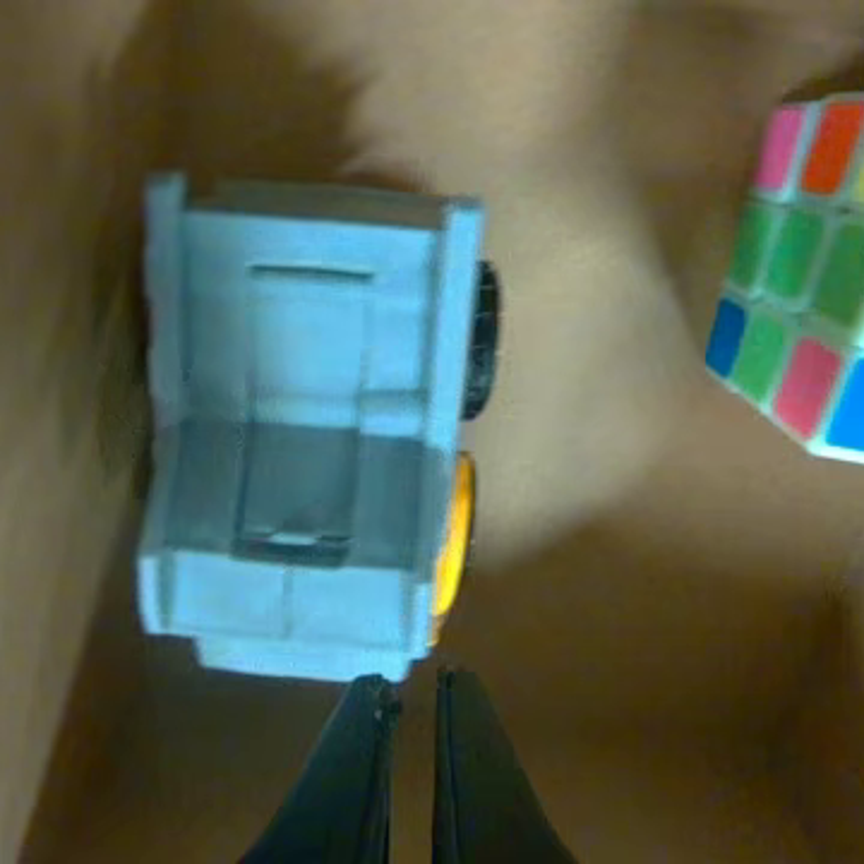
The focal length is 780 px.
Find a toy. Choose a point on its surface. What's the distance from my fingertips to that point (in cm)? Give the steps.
Where the fingertips would meet: at (389, 715), depth ≈ 9.5 cm
Toy: at (320, 284), depth ≈ 11.4 cm
Ahead = object depth − fingertip depth = 11.4 − 9.5 = 1.9 cm
Right of the fingertips ≈ -1.0 cm
Down from the fingertips ≈ -5.6 cm
Total distance = √(ahead² + right² + down²) = √(1.9² + (-1.0)² + (-5.6)²) = 6.0 cm
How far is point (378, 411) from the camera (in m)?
0.121
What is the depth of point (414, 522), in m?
0.119
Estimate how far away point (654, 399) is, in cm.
18.6
